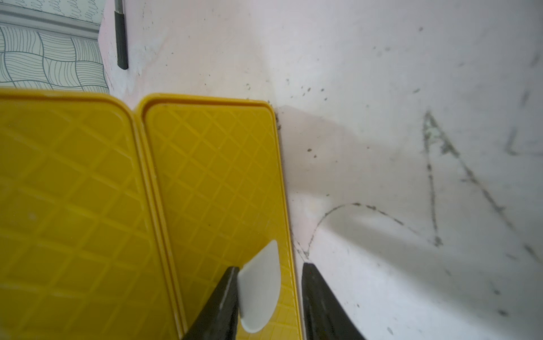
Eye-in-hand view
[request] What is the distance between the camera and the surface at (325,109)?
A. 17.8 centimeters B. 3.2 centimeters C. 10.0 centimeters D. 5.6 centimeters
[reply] C.
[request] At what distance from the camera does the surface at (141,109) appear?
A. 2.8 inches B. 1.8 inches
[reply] A.
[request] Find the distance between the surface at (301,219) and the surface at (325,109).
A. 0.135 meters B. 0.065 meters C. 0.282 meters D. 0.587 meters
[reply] B.
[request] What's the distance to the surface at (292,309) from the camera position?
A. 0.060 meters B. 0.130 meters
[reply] B.
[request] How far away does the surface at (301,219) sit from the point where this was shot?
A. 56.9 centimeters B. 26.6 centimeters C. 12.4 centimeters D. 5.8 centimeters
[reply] C.
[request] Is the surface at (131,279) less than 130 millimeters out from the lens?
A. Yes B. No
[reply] A.
